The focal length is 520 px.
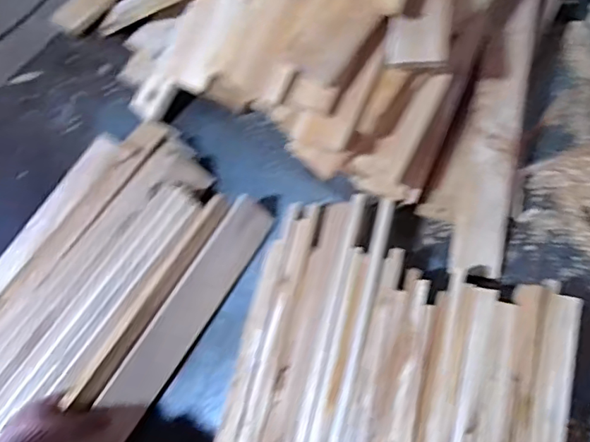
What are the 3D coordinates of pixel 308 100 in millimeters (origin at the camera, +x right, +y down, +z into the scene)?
(22, -149, 667)

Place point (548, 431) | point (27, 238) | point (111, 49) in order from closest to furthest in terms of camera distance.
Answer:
point (548, 431)
point (27, 238)
point (111, 49)

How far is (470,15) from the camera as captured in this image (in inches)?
27.54

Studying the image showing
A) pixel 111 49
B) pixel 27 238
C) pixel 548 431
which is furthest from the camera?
pixel 111 49

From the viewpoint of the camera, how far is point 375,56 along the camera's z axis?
0.657m

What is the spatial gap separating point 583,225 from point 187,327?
597mm

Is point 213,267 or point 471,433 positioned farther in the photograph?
point 213,267

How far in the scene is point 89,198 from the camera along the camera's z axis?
0.866 metres

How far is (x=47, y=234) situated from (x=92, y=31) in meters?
0.397

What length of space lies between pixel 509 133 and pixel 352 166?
0.239m

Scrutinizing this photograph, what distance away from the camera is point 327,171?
0.694m

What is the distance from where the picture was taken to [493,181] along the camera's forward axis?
0.719 metres

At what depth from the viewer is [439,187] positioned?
0.754 metres

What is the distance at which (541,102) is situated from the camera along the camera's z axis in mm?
793

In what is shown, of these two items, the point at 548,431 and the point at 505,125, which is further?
the point at 505,125

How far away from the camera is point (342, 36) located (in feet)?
2.138

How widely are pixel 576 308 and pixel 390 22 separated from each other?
0.428 meters

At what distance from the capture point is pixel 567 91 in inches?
31.24

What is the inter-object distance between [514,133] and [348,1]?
293 mm

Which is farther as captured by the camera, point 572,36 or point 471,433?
point 572,36

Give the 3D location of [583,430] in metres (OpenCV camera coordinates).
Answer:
(0.376, 0.275, 0.611)

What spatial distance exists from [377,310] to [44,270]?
48.3 cm

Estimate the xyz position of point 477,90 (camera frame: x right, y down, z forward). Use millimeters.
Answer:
(268, -192, 738)
